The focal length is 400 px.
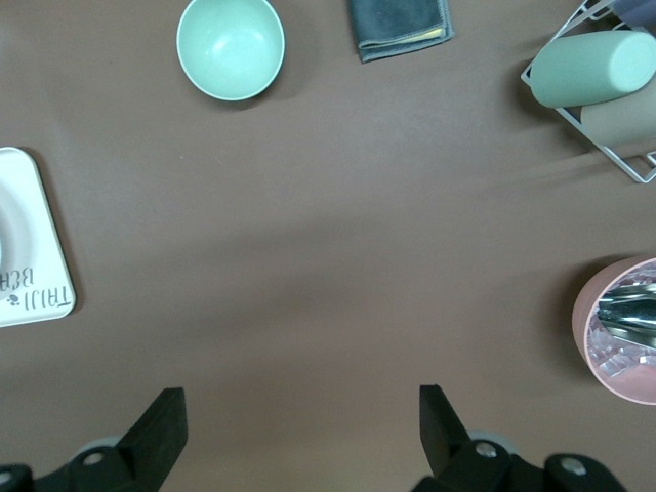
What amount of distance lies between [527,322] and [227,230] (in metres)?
0.47

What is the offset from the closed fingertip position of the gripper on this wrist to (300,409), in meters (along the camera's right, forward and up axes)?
(-0.037, 0.470, -0.199)

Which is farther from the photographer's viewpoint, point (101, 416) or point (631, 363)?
point (101, 416)

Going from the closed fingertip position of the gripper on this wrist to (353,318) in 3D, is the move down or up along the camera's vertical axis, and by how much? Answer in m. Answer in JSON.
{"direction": "down", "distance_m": 0.047}

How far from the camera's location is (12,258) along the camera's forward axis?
611 mm

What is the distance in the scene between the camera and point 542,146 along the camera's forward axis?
539 mm

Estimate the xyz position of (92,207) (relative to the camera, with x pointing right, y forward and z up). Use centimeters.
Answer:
(-35.8, 59.2, 6.0)

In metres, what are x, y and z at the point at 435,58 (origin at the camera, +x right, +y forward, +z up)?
(0.140, 0.527, 0.252)

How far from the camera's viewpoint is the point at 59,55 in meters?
0.55

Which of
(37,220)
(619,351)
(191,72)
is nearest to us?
(191,72)

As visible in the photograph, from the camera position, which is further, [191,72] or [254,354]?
[254,354]

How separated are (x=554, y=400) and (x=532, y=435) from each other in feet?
0.22

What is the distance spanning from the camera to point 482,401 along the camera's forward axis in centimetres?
61.3

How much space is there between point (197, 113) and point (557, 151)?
502mm

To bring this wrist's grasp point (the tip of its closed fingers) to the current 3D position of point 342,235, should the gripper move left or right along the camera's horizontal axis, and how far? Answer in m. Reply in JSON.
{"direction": "right", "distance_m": 0.029}

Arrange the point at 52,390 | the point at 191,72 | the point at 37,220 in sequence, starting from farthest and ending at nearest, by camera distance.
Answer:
the point at 52,390
the point at 37,220
the point at 191,72

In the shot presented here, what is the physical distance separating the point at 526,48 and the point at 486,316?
372 mm

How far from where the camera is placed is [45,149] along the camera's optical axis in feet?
1.90

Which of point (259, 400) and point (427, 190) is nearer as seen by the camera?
point (427, 190)

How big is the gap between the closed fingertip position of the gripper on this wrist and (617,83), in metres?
0.42

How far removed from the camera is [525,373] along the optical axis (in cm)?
60.1

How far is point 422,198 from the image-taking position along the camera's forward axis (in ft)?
1.84

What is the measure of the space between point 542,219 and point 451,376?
10.58 inches

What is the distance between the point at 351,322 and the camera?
60.2 cm

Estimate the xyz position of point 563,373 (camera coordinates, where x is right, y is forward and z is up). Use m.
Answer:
(0.354, 0.598, -0.191)

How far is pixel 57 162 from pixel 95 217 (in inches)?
3.78

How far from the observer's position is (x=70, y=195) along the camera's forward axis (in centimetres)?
59.1
